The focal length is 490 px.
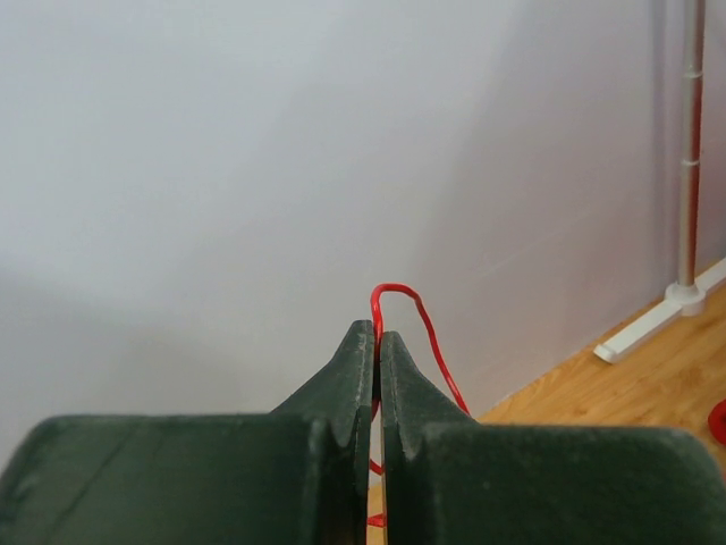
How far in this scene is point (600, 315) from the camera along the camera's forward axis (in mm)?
753

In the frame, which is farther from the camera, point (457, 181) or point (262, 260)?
point (457, 181)

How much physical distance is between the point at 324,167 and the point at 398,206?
0.097 metres

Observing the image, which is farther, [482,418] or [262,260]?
[482,418]

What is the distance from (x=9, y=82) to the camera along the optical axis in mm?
363

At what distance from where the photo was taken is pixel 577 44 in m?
0.544

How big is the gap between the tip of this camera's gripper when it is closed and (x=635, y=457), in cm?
11.7

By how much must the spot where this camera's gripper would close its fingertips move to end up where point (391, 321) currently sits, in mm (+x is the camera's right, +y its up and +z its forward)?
(31, -40, 449)

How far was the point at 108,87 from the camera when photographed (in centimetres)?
38.8

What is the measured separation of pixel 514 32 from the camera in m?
0.507

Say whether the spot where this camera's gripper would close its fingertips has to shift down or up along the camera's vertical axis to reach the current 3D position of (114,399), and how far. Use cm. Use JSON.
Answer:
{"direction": "down", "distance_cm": 10.8}

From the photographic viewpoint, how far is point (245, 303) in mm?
514

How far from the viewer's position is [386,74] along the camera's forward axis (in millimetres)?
473

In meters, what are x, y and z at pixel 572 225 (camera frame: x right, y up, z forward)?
(0.283, 0.064, 0.652)

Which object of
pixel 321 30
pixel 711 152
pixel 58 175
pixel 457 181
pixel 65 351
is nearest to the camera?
pixel 58 175

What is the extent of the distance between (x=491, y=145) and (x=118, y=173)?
38.2 cm

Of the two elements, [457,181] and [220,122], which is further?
[457,181]

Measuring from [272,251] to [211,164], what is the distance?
4.16 inches

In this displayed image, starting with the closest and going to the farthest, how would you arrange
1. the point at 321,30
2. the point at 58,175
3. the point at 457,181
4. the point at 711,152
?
1. the point at 58,175
2. the point at 321,30
3. the point at 457,181
4. the point at 711,152

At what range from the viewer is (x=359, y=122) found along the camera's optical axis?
0.483 meters

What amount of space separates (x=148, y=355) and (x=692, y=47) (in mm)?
692

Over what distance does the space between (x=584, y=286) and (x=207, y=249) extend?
0.535m

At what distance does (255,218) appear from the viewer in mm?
482

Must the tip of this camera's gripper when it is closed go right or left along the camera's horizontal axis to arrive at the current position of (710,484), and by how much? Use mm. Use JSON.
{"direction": "right", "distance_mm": 19}

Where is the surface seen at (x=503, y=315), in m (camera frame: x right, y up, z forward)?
(0.193, -0.059, 0.669)

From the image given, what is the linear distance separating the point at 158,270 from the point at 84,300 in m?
0.068

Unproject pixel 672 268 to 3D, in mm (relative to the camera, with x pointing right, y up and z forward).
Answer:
(506, 7, 779)
